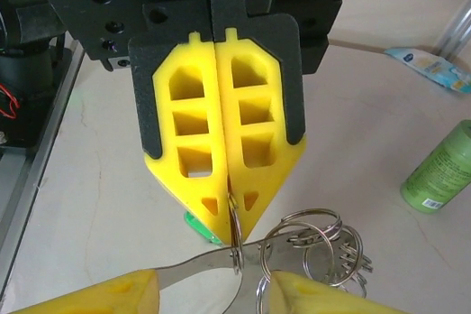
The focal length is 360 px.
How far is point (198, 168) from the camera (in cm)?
11.7
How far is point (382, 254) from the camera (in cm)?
36.1
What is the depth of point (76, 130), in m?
0.394
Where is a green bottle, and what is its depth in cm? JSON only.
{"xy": [469, 149], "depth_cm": 34.9}
